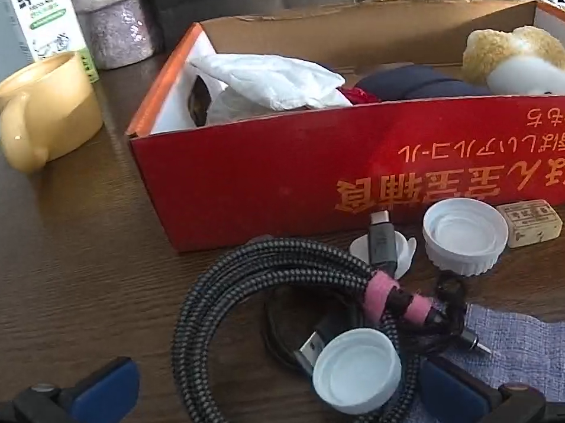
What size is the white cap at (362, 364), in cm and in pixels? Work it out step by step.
True span ≈ 3.0 cm
Edge pixels: (332, 407), (384, 335)
Span in the image = √((384 - 332)² + (407 - 335)²) = 89 px
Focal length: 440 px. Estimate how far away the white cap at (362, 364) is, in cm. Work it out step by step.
Distance from the camera = focal length · true span / span in the image = 440 · 3.0 / 89 = 14.8 cm
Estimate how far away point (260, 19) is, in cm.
34.7
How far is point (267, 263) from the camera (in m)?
0.17
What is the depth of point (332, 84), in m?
0.23
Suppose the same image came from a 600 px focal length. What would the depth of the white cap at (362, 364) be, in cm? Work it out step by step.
Distance from the camera = focal length · true span / span in the image = 600 · 3.0 / 89 = 20.2 cm
